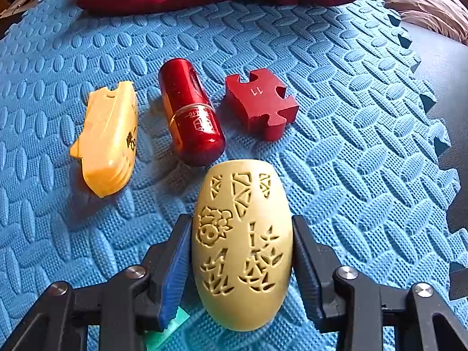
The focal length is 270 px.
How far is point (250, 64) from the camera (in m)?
0.192
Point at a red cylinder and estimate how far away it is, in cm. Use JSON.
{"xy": [192, 119], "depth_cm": 13.3}
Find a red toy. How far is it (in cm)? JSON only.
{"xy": [259, 101], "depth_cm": 15.0}
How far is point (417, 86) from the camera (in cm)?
19.0
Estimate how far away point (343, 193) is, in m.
0.137
